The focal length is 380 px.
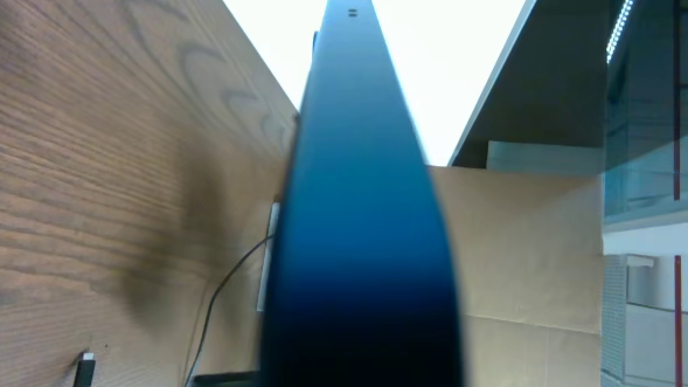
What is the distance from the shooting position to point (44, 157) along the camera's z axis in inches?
10.12

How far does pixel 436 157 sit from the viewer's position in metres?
1.05

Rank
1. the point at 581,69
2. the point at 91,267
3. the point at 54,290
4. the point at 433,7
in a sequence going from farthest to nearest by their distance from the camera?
the point at 581,69 > the point at 433,7 > the point at 91,267 > the point at 54,290

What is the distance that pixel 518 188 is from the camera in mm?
1039

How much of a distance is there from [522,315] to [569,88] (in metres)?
0.58

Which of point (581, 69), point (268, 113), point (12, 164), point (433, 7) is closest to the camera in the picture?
point (12, 164)

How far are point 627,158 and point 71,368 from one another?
355.0 centimetres

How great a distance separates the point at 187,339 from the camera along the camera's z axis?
0.47 metres

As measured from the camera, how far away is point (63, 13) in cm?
26.0

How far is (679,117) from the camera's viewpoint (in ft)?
8.65

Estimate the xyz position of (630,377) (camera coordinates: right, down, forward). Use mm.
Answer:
(1976, 1268, 2608)

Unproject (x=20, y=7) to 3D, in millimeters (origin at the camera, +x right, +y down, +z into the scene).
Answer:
(-201, -115, 232)

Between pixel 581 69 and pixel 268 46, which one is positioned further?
pixel 581 69

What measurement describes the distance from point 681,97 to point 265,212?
3.24m

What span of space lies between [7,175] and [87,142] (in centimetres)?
6.5

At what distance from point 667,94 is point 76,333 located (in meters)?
3.54

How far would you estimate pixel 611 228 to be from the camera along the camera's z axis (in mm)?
2759

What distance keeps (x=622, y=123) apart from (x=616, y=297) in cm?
128.7

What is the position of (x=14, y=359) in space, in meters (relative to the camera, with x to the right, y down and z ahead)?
(-0.223, 0.112, 0.250)

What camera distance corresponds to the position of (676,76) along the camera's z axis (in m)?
2.68

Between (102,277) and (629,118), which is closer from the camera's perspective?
(102,277)

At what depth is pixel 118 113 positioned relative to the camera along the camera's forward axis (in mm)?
320

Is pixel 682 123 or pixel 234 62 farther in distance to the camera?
pixel 682 123
